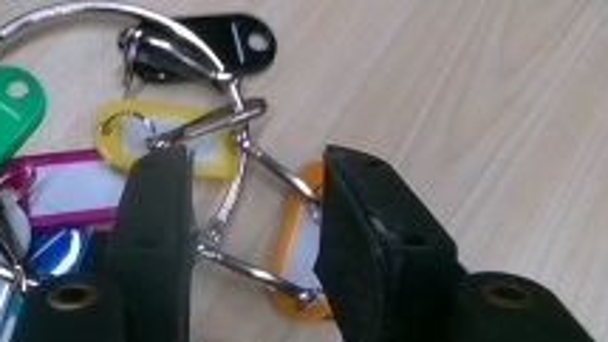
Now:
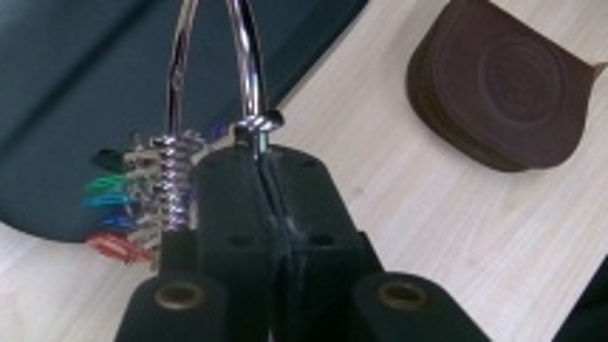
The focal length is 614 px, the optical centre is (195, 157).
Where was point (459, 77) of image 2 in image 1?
out of view
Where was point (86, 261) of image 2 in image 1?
out of view
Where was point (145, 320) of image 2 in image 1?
on the gripper
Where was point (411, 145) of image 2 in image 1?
out of view
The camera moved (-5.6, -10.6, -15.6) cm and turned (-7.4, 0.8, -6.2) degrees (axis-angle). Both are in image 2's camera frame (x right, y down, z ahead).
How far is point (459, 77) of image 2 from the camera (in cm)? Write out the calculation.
Match in image 1: out of view, so can't triangulate
Depth ≈ 34.6 cm
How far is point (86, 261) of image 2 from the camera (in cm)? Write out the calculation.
Match in image 1: out of view, so can't triangulate
Depth ≈ 31.3 cm
